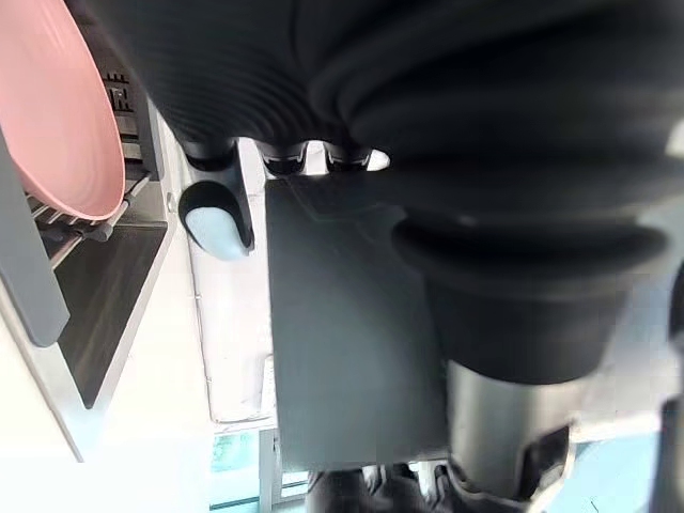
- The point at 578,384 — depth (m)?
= 0.062
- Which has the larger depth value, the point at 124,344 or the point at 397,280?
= point at 124,344
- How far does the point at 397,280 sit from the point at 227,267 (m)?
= 0.679
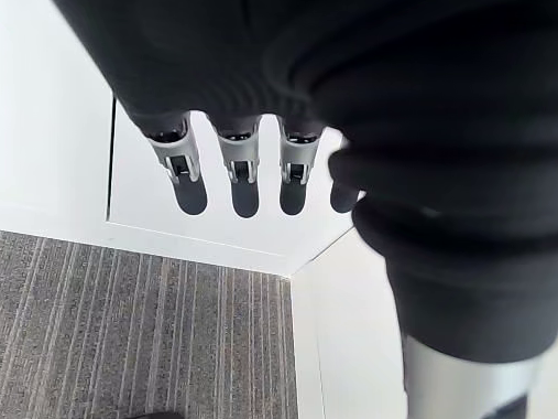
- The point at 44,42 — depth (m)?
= 0.281
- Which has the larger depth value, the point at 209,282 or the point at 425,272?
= point at 209,282
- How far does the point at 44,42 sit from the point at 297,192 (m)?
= 0.243
